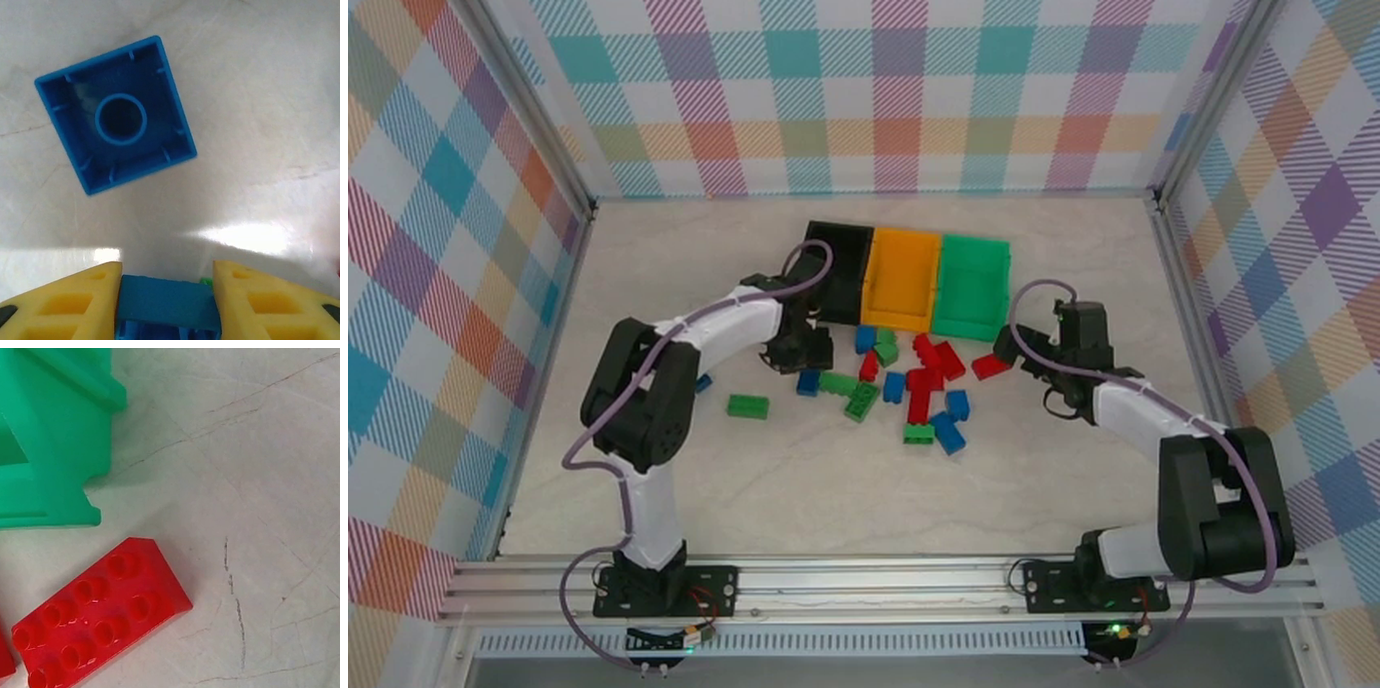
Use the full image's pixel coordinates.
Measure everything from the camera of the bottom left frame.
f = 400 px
Measured against the claw, the red two-by-four brick at (101,617) lies left.
Measured against the claw, the green bin at (46,371) lies left.
The green bin at (46,371) has a depth from the camera of 0.134 m.
The axial distance from the jaws to the red two-by-four brick at (101,617) is 0.037 m.
